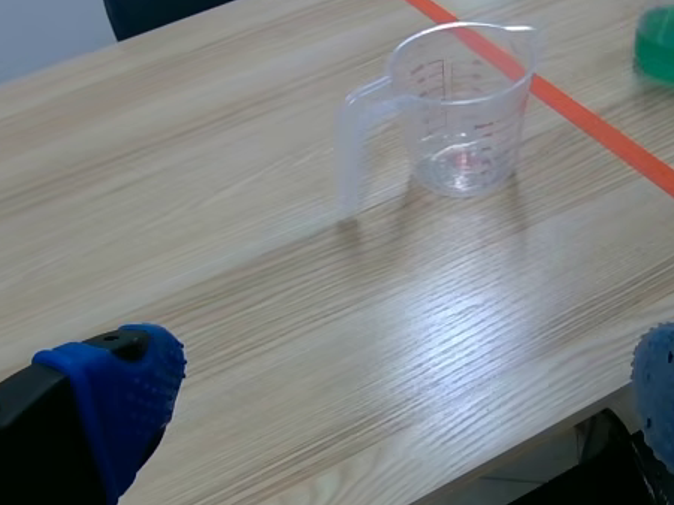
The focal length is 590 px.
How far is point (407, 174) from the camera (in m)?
0.432
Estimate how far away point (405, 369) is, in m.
0.333
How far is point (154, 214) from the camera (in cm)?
44.2
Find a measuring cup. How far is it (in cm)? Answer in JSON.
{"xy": [458, 106], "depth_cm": 33.8}
